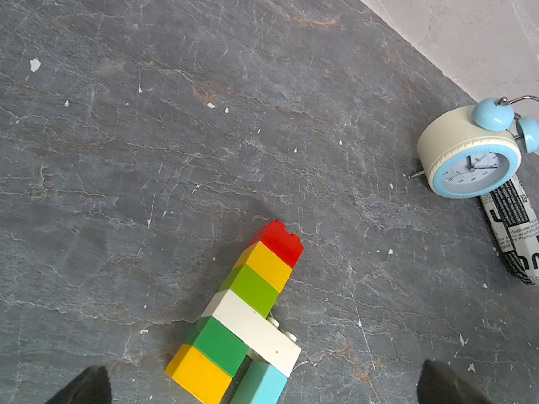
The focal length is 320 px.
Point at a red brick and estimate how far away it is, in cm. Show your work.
Position in the image: (282, 242)
Edge pixels: (260, 228), (301, 254)
Apparent size = sqrt((301 - 260)^2 + (254 - 228)^2) = 49 px
Actual size: about 3.6 cm
Distance = focal length * actual size / apparent size = 320 * 3.6 / 49 = 23.5 cm
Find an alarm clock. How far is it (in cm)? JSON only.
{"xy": [469, 162], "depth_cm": 32.8}
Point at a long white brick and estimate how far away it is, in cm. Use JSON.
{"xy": [255, 330], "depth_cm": 21.0}
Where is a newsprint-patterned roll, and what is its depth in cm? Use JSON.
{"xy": [518, 232], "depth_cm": 36.9}
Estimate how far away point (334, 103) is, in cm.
35.3
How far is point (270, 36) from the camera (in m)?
0.343
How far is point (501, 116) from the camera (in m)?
0.290
